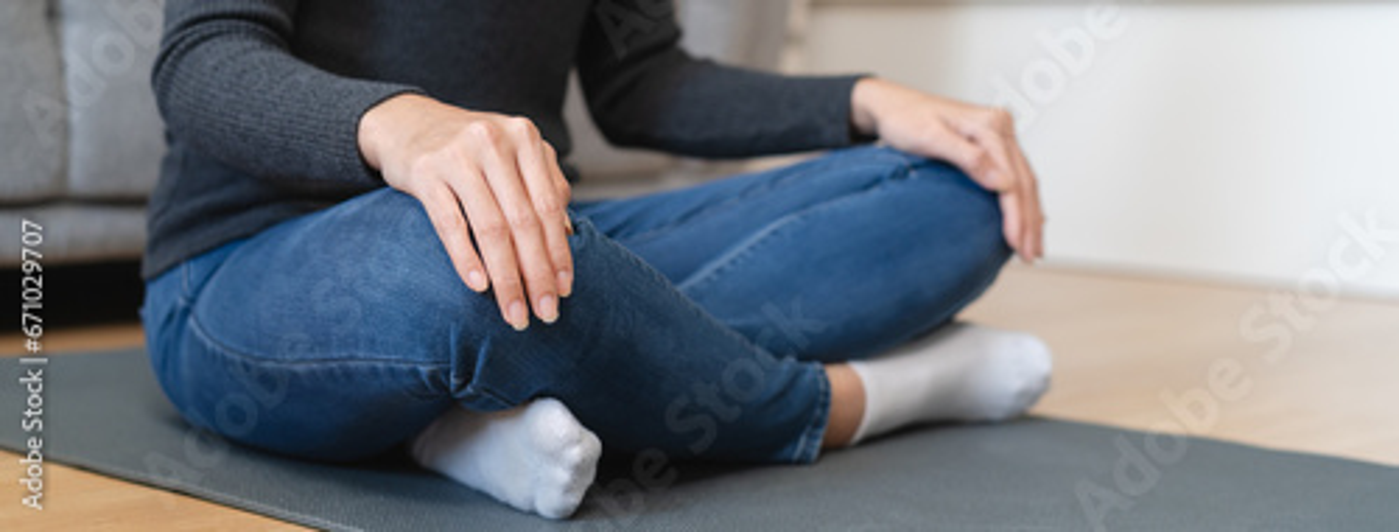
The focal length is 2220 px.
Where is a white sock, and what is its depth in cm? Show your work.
Location: (952, 379)
Edge pixels: (865, 396), (1050, 359)
Size in pixels = √((1050 - 865)² + (396 - 359)²) = 189 px
Actual size ≈ 17.3 cm
Depth = focal length × actual size / size in pixels = 2220 × 17.3 / 189 = 203.2 cm
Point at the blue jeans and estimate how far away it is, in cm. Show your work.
Location: (622, 334)
Edge pixels: (152, 359), (1000, 267)
Size in pixels = √((1000 - 152)² + (359 - 267)²) = 853 px
Actual size ≈ 67.4 cm
Depth = focal length × actual size / size in pixels = 2220 × 67.4 / 853 = 175.4 cm
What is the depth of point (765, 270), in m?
1.911
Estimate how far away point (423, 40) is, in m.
1.816
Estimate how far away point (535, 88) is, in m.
1.918
